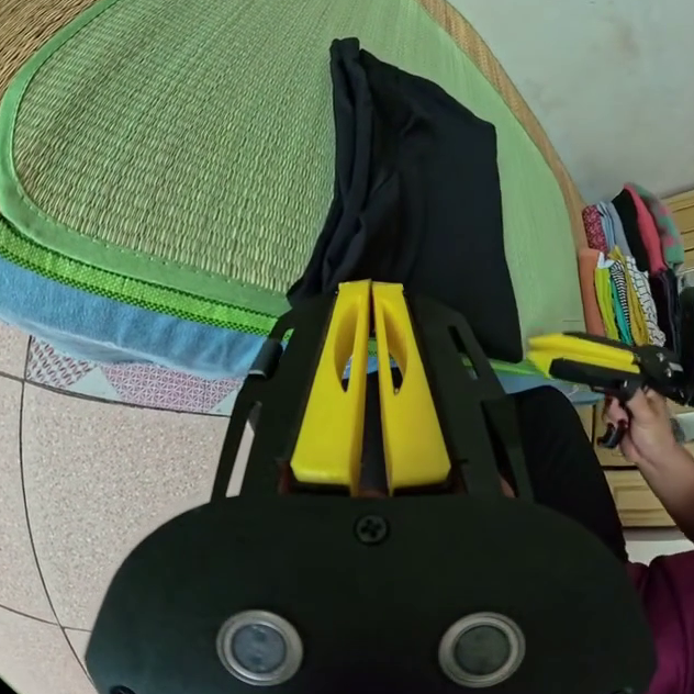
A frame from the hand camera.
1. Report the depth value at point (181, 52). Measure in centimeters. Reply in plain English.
The distance between the lens and point (181, 52) is 14.3 centimeters.
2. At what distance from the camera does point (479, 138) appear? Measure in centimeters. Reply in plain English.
The range from the camera to point (479, 138) is 36.2 centimeters.
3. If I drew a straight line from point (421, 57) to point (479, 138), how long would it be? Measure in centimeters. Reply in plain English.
The estimated distance from point (479, 138) to point (421, 57) is 19.9 centimeters.
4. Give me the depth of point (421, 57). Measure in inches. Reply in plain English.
From the lens, point (421, 57) is about 14.4 inches away.
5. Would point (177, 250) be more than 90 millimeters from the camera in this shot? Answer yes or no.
yes
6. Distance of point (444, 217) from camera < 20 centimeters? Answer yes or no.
no
